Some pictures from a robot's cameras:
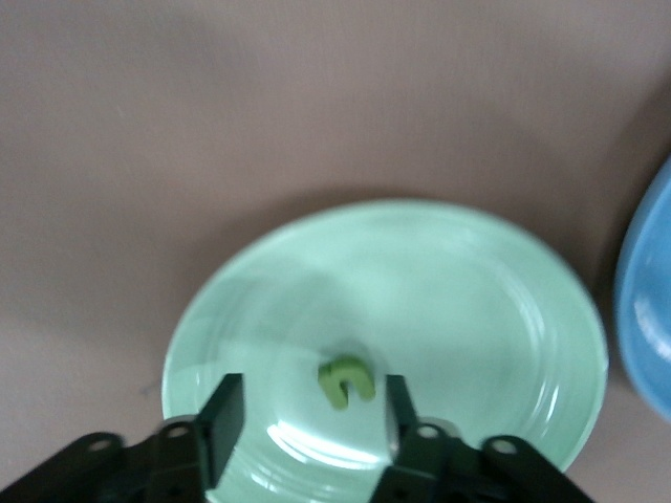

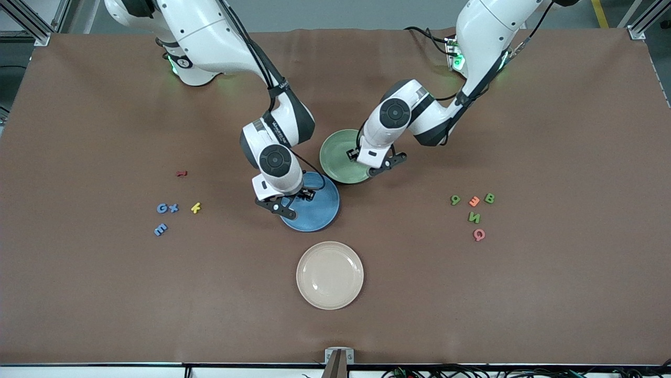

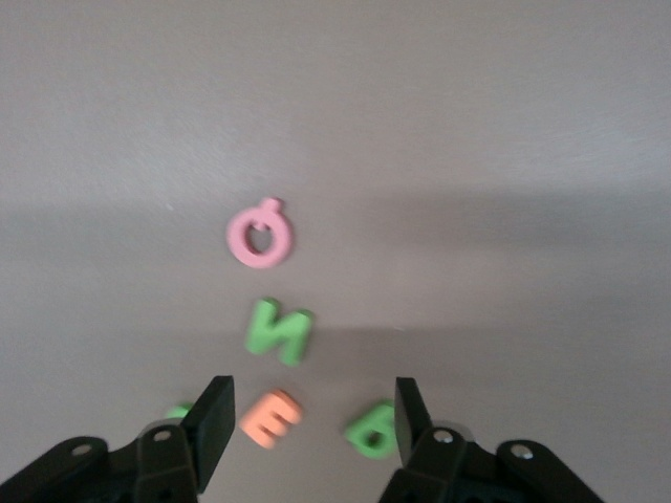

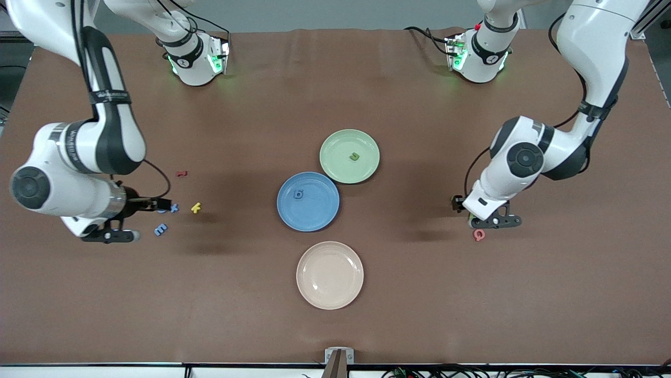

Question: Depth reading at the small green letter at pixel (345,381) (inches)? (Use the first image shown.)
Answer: 7.9 inches

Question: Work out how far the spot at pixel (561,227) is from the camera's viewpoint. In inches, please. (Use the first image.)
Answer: 7.0 inches

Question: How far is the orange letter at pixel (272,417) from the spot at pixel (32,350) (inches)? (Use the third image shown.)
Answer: 6.1 inches

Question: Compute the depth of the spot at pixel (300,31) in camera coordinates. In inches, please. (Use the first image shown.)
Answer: 5.8 inches

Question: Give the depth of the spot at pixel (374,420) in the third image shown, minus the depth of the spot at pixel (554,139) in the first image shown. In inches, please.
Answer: 2.6 inches

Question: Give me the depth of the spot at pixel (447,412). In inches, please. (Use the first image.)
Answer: 8.3 inches

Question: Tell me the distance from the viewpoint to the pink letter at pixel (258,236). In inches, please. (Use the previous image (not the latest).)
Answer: 8.9 inches

